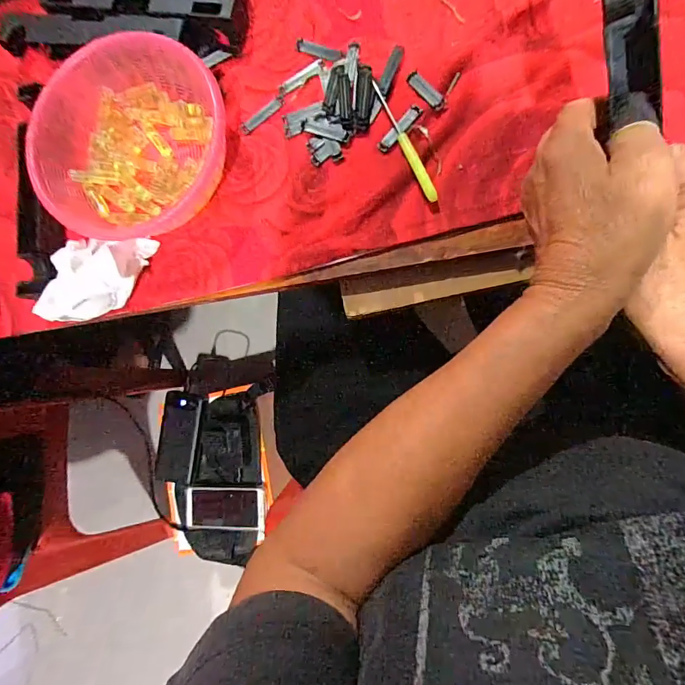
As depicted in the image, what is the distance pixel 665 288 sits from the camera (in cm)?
22.6

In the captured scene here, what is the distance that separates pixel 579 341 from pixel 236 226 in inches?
11.00

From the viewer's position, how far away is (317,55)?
1.189ft

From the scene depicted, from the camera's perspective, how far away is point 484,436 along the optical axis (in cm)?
21.7

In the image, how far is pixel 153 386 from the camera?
871 mm

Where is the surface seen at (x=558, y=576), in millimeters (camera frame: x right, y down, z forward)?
(100, 108, 190)

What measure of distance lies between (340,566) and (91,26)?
1.667 ft

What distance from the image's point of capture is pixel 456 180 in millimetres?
339

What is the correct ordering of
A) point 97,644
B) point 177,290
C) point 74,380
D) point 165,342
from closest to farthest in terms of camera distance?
point 177,290 < point 74,380 < point 165,342 < point 97,644

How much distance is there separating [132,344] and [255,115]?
23.44 inches

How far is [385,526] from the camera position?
0.22 meters

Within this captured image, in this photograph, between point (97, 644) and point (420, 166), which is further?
point (97, 644)

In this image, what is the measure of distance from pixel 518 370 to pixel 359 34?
325 millimetres

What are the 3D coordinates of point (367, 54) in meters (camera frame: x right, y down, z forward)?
(0.022, -0.247, 0.354)

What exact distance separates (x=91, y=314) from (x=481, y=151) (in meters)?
0.35

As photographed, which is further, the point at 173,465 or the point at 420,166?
the point at 173,465

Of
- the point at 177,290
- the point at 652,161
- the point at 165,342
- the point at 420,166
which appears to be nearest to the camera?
the point at 652,161

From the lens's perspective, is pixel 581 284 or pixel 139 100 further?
pixel 139 100

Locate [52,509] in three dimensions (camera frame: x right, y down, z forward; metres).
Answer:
(-0.403, 0.232, 0.572)

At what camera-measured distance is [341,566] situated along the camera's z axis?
0.695ft

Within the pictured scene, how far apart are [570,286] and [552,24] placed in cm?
25.8

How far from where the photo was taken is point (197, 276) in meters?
0.36

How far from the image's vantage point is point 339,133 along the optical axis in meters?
0.35
